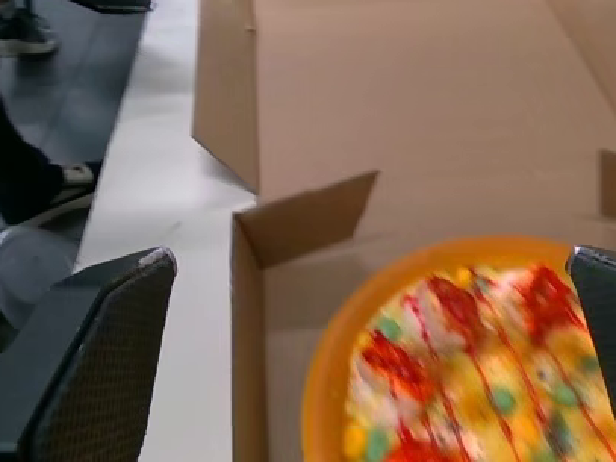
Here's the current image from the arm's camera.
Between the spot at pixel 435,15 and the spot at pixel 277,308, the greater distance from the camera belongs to the spot at pixel 435,15.
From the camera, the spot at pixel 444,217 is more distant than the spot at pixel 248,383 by 6.8 centimetres.
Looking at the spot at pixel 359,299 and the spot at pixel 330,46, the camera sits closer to the spot at pixel 359,299.
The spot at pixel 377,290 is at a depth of 24.9 centimetres.
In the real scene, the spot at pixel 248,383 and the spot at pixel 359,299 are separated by 5.7 centimetres, point to point.
